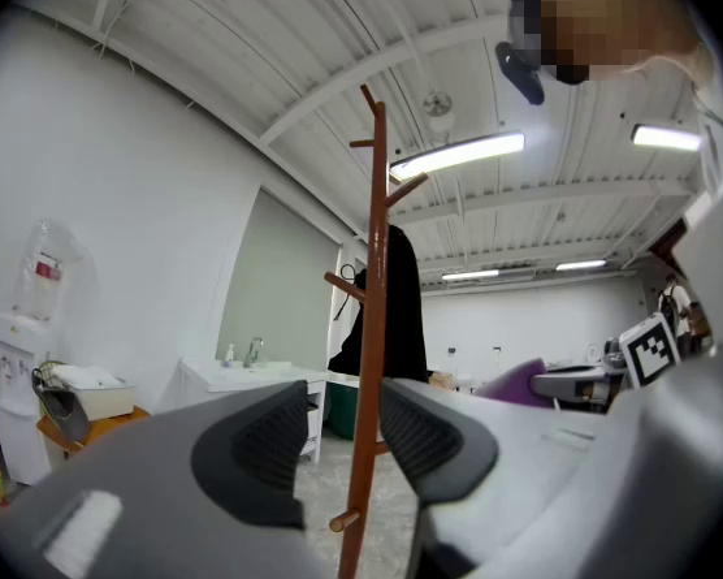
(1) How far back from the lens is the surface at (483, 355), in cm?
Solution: 406.5
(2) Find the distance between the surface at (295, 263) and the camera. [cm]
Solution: 207.3
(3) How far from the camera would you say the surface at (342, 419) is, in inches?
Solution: 70.7
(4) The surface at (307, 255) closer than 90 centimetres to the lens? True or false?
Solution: false
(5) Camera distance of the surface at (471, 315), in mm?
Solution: 4366
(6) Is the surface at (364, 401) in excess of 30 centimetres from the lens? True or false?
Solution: false
